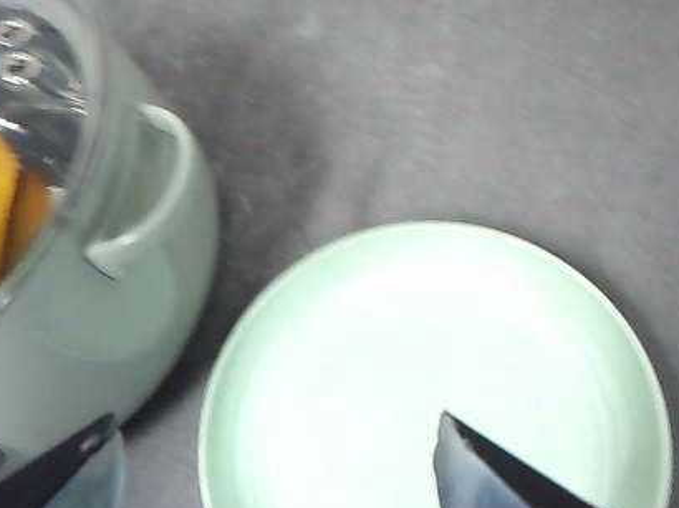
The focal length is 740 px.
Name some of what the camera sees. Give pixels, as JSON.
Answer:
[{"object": "plate", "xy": [431, 442]}]

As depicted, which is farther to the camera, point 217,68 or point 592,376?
point 217,68

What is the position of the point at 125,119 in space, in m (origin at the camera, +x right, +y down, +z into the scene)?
(-0.090, -0.056, 0.311)

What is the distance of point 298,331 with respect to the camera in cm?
37.5

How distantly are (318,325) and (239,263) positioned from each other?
0.069m

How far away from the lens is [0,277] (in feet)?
1.280

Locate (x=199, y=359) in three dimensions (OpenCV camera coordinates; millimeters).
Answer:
(-75, 57, 396)

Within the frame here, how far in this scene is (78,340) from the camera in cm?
30.8

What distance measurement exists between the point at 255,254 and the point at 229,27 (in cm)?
17.9

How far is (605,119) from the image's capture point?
0.398m

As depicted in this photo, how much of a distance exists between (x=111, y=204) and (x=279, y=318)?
0.362 ft

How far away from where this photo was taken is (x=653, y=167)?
37.8 cm

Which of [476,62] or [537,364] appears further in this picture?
[476,62]

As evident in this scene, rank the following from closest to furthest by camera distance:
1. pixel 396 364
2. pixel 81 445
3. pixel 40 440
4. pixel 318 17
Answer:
pixel 81 445, pixel 40 440, pixel 396 364, pixel 318 17

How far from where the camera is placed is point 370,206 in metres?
0.412

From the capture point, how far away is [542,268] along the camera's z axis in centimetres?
34.4

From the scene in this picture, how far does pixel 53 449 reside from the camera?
10.8cm

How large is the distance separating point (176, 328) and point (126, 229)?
0.258 ft
